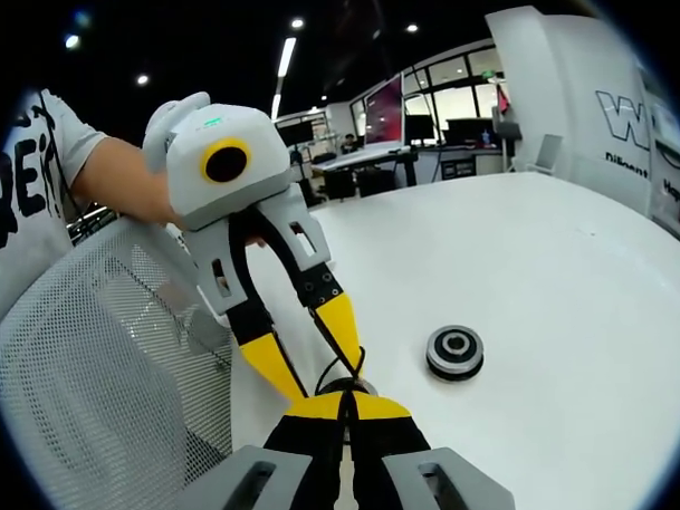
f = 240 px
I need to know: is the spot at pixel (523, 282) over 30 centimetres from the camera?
no
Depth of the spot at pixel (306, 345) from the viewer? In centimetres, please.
about 19.7 centimetres
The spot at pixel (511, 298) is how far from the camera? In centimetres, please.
about 18.6 centimetres
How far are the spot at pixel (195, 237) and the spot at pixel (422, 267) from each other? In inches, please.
about 9.3 inches
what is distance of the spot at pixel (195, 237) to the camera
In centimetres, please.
about 13.1 centimetres
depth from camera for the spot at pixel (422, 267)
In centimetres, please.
about 27.0 centimetres
